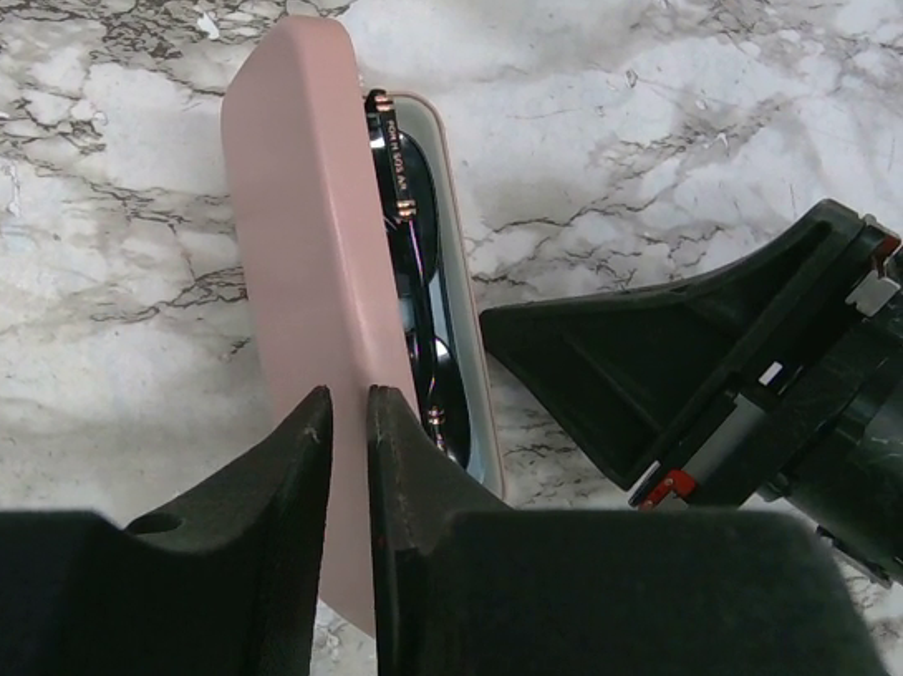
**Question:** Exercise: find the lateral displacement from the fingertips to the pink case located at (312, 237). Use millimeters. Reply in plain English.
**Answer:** Relative to the jaws, the side-to-side position of the pink case is 11 mm to the left.

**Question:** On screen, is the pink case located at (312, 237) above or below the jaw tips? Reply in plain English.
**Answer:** The pink case located at (312, 237) appears above the jaw tips in the photo.

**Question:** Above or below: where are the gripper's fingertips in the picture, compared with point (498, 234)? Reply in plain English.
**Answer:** The gripper's fingertips appear below point (498, 234) in the picture.

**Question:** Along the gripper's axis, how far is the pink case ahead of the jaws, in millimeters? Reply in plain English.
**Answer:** In the gripper's forward direction, the gap from the tips to the pink case measures 44 mm.

